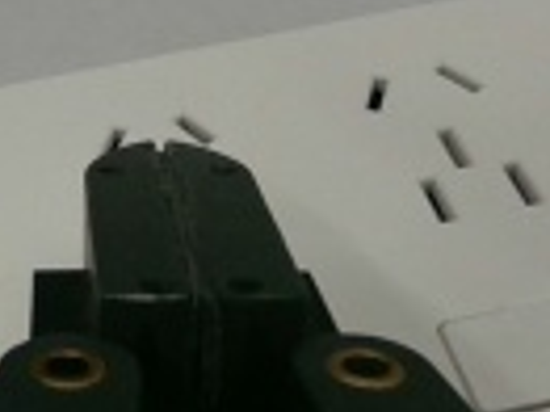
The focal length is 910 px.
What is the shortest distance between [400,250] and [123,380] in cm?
6.9

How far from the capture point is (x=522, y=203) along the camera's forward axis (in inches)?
5.52

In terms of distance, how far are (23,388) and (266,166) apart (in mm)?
79

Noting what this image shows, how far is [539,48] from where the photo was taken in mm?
162

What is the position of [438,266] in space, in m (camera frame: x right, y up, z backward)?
(0.021, -0.008, -0.133)

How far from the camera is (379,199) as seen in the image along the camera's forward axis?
5.51 inches

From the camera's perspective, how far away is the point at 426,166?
0.473 ft

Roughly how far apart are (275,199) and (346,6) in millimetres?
81

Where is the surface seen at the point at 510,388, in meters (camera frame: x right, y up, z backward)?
(0.028, -0.022, -0.121)

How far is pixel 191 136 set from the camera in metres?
0.147

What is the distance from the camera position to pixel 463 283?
0.131 m

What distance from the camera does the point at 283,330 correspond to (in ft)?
0.272

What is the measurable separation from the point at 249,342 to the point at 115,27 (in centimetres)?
13.4

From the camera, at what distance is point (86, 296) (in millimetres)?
91

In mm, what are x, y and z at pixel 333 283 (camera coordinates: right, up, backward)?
(7, -11, -130)

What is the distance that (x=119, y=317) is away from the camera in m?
0.080
